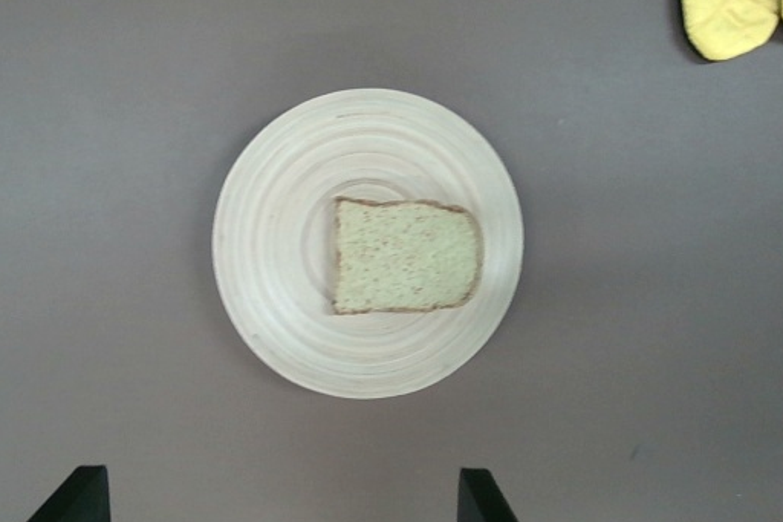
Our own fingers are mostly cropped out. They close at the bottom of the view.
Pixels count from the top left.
Robot, how far forward along the approach axis is the plate at [271, 241] from your fingertips? Answer in a sentence.
Counting only the direction the gripper points, the plate at [271, 241] is ahead of the jaw tips by 441 millimetres.
Distance and direction, both horizontal and vertical, from the gripper's aim to the plate at [271, 241]? Answer in a sentence.
To point right at the plate at [271, 241], I need to shift 41 millimetres left and 62 millimetres up.
